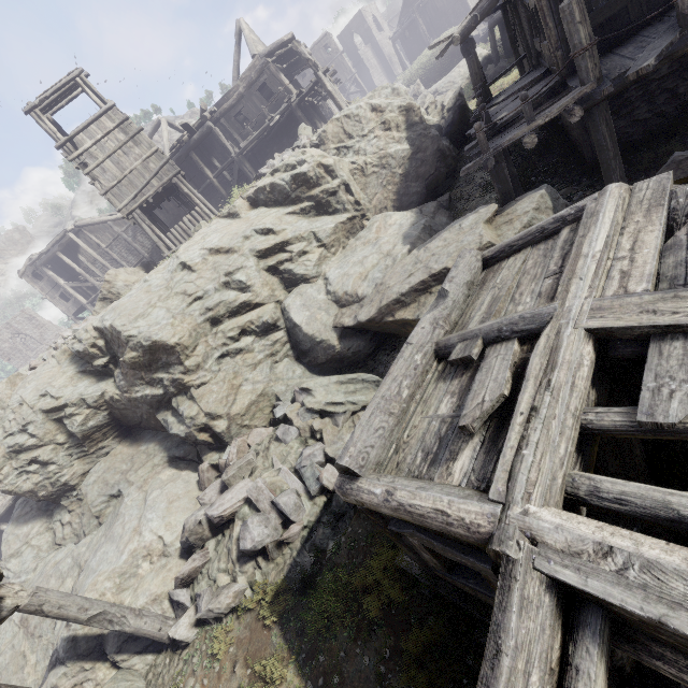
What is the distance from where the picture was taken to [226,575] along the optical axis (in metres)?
8.04

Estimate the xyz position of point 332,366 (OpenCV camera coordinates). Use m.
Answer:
(-0.38, 0.74, 11.62)

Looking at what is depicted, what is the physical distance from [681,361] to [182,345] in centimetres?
1110

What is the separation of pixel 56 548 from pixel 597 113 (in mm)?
21984

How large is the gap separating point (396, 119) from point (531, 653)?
704 inches

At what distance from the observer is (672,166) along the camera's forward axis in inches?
308

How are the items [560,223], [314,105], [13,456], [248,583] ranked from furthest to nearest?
[314,105] > [13,456] > [248,583] > [560,223]

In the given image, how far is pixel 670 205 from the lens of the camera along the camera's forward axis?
3.86 m

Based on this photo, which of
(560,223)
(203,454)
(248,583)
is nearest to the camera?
(560,223)

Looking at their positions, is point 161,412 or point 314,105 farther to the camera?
point 314,105

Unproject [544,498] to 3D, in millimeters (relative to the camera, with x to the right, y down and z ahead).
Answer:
(1429, 1099, 2451)

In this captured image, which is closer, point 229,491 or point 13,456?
point 229,491

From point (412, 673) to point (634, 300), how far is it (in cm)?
556

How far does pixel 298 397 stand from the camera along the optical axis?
1052cm

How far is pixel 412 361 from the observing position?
4914 mm

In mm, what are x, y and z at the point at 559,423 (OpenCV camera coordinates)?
(1725, 633, 2754)

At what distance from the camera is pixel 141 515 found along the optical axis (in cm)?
1059

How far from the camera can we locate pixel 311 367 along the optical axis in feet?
39.3

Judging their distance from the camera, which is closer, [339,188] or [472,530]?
[472,530]

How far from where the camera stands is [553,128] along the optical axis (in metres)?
14.0

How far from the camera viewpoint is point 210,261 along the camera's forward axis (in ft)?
40.8

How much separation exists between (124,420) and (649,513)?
588 inches

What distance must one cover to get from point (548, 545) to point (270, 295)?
36.9ft
